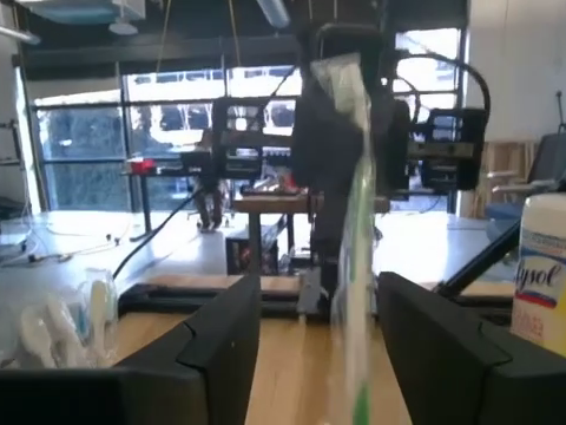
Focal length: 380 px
[request] distance from point x=30, y=253 to point x=85, y=71 in feet?
[reply] They're about 8.0 ft apart.
[request] What depth does the camera see point x=66, y=52 at in feet?
[reply] About 16.0 ft from the camera.
[request] how much farther is point x=86, y=126 compared to point x=331, y=390
(Unit: feet)
[reply] My estimate is 15.0 ft.
[request] Report the depth value at point x=524, y=278. (Unit: feet)
[reply] 1.4 ft from the camera.
[request] What distance is point x=30, y=253 from the camera at in feet?
[reply] 12.7 ft from the camera.
[request] Could you estimate how far point x=85, y=71 is from the camera in feet?
[reply] Roughly 16.0 ft.
[request] How far into the scene is point x=39, y=187, counting from the camera in feet?
[reply] I'd estimate 17.0 ft.
[request] Measure the straight-line distance from point x=86, y=126 to point x=524, y=278. (Unit: feet)
[reply] About 18.1 ft, straight-line.
